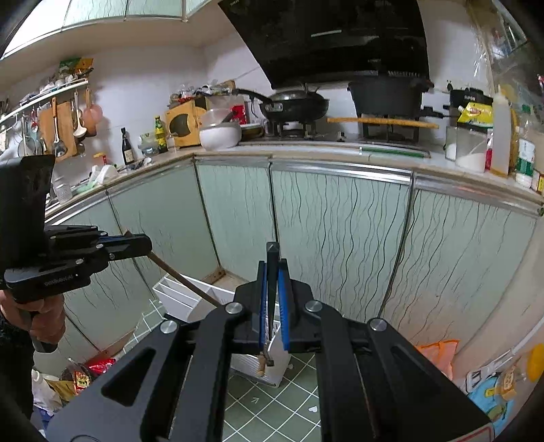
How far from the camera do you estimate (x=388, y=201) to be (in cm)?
48.8

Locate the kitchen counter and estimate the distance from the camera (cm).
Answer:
(339, 150), 55.0 cm

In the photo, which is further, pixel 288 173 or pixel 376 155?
pixel 288 173

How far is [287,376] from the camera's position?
0.322 metres

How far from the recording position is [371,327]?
0.064 m

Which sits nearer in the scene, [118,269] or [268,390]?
[268,390]

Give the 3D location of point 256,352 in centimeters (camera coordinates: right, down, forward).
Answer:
(-0.5, 5.0, 6.6)

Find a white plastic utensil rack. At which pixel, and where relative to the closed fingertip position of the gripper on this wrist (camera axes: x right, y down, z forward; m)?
[177, 295], offset (-0.157, 0.097, 0.183)

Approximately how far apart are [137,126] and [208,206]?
31.87 inches

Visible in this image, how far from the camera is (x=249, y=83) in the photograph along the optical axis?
1236 millimetres

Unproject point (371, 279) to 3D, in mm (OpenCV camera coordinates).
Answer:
(336, 207, 614)

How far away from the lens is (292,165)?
2.087ft

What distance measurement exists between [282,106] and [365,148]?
1.312 ft

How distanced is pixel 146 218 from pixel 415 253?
101.2 cm

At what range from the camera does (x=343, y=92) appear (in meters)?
0.919

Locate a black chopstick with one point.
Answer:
[272, 289]

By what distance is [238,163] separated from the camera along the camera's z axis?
30.50 inches

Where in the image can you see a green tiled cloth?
(272, 404)

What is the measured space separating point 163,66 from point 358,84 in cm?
137.1

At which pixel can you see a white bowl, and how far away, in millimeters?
(219, 133), 796 millimeters

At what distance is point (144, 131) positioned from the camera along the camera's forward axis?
1.160m

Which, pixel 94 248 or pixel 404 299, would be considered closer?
pixel 94 248
